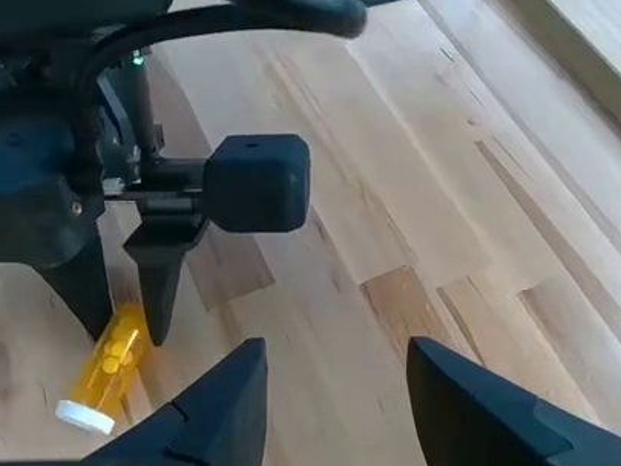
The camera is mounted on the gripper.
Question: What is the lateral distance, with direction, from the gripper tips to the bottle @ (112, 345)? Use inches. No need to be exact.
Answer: Roughly 4 in to the left for the bottle @ (112, 345).

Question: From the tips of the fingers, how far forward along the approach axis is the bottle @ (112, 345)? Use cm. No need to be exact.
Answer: 12 cm more.

